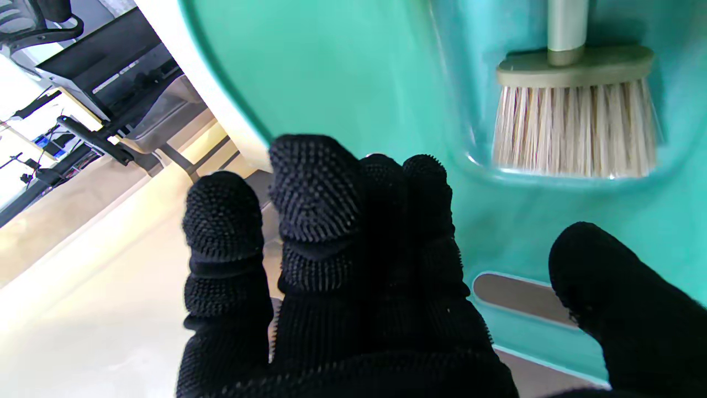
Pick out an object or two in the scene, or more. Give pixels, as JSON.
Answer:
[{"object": "brush", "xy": [575, 115]}]

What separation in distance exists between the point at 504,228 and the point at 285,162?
0.822ft

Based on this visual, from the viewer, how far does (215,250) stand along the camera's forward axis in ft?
0.24

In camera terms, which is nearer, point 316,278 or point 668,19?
point 316,278

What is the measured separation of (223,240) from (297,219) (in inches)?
0.97

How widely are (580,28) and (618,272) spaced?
0.16 metres

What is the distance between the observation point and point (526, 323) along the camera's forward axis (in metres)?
0.20

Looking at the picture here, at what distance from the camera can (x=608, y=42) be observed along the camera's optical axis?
168 millimetres

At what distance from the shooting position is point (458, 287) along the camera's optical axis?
8.3cm

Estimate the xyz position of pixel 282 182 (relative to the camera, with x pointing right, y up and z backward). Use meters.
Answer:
(-0.015, 0.003, -0.059)

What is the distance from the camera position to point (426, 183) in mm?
84

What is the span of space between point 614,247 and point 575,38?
0.507 feet

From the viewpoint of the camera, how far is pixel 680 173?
0.658ft

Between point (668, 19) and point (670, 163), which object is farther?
point (670, 163)

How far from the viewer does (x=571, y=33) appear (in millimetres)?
165

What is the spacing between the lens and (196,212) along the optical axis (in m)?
0.07

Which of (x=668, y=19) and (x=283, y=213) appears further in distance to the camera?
(x=668, y=19)

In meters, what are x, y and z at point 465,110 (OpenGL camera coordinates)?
(0.086, 0.071, -0.250)
